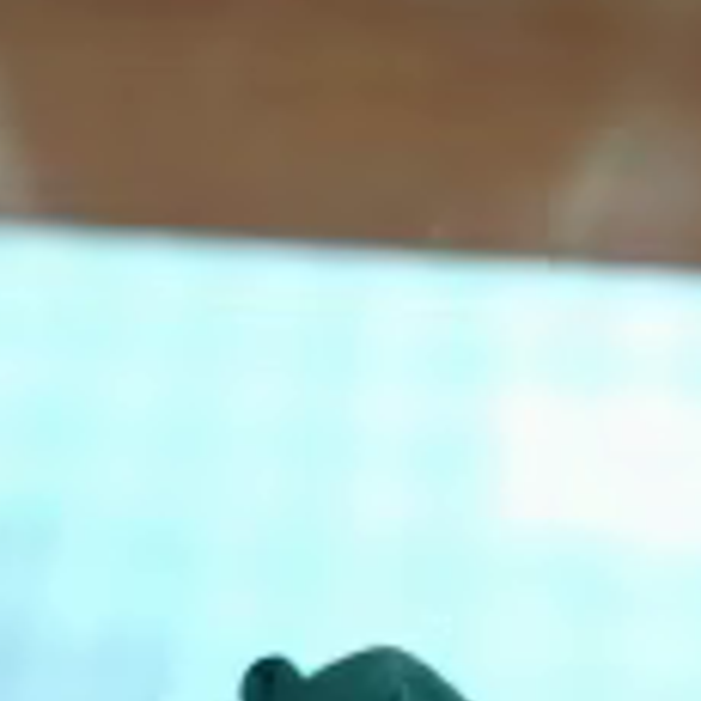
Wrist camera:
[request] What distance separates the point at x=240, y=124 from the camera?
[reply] 39.7 inches.
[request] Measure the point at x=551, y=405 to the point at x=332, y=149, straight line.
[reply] Roughly 10.4 inches.
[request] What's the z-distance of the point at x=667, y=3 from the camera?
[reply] It's 44.0 inches away.
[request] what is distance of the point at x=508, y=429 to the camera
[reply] 32.9 inches.
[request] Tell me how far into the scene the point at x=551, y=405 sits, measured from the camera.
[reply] Close to 33.4 inches.
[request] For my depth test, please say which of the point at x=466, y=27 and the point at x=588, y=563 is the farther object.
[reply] It's the point at x=466, y=27.
